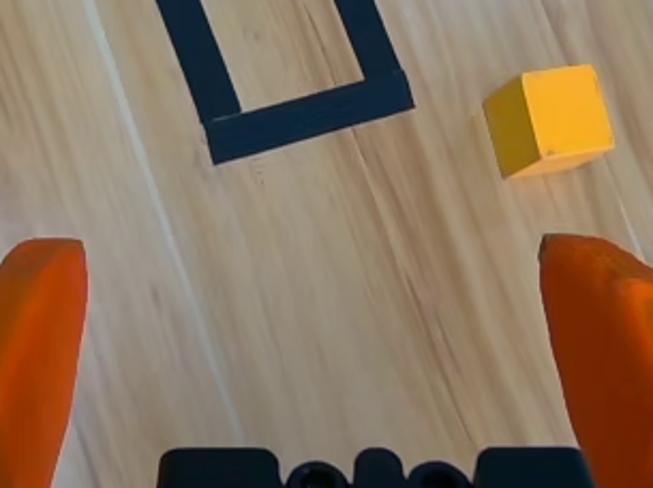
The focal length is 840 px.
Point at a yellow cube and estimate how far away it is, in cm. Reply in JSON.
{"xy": [547, 120], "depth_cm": 37.2}
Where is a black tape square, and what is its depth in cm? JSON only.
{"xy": [236, 135], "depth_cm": 38.1}
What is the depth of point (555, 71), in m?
0.378
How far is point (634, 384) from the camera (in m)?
0.115
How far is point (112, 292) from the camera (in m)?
0.356
